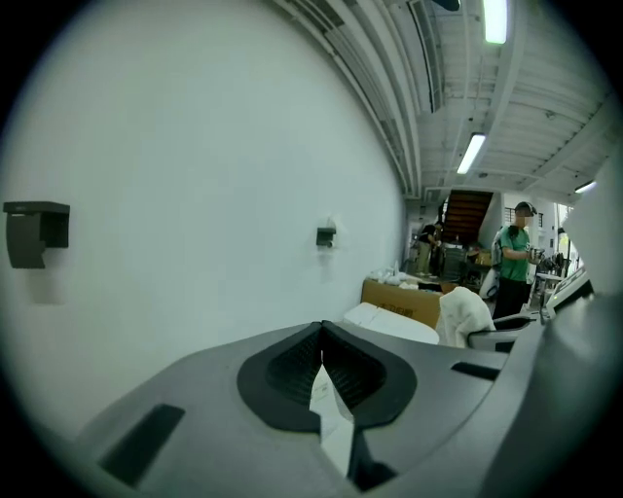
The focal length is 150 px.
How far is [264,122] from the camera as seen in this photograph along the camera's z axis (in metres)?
0.467

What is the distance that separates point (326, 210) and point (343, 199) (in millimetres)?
233

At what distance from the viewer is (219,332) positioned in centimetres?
44.1

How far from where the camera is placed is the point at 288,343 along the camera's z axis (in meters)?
0.076

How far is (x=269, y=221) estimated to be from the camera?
575mm

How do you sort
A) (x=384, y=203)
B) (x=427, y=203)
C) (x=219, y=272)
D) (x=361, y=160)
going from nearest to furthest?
1. (x=219, y=272)
2. (x=361, y=160)
3. (x=384, y=203)
4. (x=427, y=203)

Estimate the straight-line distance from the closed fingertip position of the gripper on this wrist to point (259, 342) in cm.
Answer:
5.3

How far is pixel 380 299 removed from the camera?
4.663ft

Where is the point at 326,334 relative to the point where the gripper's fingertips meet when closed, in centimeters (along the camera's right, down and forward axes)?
(0.0, 0.7, -1.4)

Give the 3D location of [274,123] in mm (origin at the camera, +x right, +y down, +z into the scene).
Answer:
(-176, -541, 501)

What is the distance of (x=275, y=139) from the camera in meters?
0.528

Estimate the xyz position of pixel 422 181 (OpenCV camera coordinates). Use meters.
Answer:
(2.796, -1.780, 3.130)

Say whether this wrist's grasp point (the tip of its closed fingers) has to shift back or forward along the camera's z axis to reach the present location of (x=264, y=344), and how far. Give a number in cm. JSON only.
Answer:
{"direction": "back", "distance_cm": 3.5}

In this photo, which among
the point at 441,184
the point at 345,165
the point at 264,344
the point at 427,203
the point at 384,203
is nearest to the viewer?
the point at 264,344

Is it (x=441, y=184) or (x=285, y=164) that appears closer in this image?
(x=285, y=164)

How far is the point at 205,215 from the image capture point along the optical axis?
1.260 ft

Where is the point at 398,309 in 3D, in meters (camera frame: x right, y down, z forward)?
(0.834, 0.605, 1.303)

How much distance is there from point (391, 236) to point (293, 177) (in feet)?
8.193

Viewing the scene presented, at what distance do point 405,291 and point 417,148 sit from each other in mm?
2039

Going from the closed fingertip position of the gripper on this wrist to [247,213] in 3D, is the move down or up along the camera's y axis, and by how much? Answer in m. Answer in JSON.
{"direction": "up", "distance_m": 0.184}

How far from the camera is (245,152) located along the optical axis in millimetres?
444

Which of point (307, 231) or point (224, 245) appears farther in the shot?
point (307, 231)

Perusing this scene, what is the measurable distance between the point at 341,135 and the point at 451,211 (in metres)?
4.758

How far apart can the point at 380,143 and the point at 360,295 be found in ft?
6.713

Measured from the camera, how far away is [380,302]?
55.78 inches

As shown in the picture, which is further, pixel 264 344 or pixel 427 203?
pixel 427 203

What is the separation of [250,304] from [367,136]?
72.56 inches
